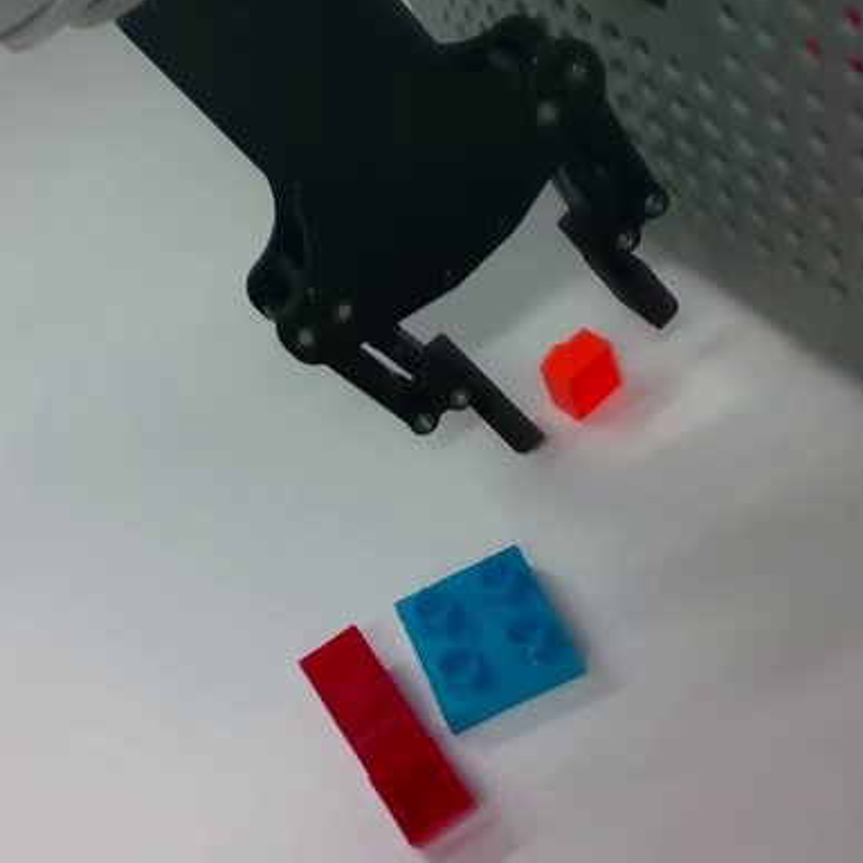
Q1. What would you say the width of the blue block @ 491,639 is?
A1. Around 31 mm.

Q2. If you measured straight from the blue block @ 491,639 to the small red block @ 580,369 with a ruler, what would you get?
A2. Around 72 mm.

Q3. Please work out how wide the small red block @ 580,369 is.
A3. Around 18 mm.

